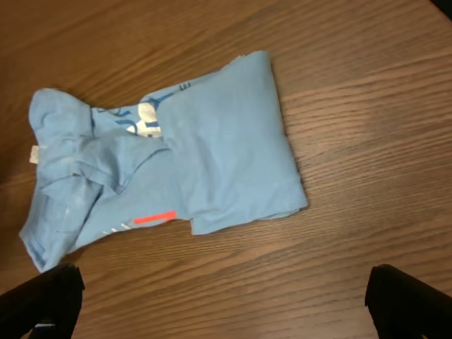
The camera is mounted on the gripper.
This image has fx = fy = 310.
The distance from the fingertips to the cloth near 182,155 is 26 centimetres.
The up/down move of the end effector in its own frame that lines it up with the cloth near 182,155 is 6 centimetres down.
